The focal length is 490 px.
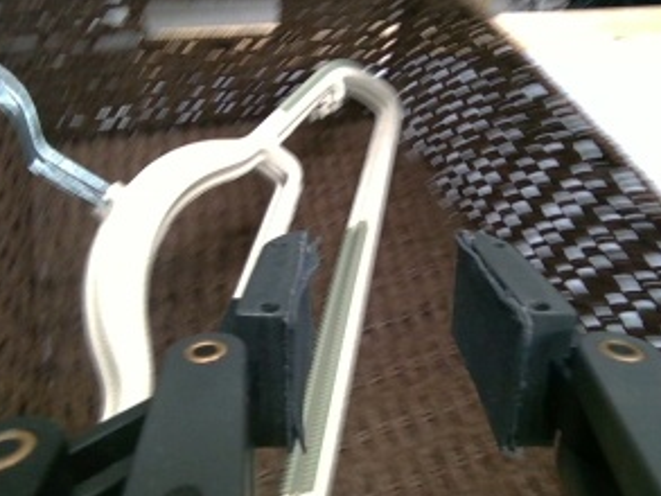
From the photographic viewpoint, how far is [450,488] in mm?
223

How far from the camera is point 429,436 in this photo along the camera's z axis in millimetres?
237

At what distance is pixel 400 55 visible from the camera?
346mm

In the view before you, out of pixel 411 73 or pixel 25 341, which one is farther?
pixel 411 73

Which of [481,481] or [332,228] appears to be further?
[332,228]

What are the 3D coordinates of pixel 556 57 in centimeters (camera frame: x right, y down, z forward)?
(23.1, -19.5, 49.5)

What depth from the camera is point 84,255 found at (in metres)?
0.27

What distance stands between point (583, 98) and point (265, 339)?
48.0 cm

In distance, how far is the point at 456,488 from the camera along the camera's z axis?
0.734 feet

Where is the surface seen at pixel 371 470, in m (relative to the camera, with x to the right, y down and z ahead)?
(0.019, 0.102, 0.224)

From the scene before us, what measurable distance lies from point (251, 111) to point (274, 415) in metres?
0.30

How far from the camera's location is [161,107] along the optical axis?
1.063 feet

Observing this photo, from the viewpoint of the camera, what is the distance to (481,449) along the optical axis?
0.24 metres

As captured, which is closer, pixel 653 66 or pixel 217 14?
pixel 217 14

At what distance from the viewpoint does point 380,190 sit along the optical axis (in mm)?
317

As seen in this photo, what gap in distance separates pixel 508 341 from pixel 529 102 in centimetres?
19.9

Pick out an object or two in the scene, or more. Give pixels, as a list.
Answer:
- hanger (136, 233)

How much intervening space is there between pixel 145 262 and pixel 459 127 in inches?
7.96
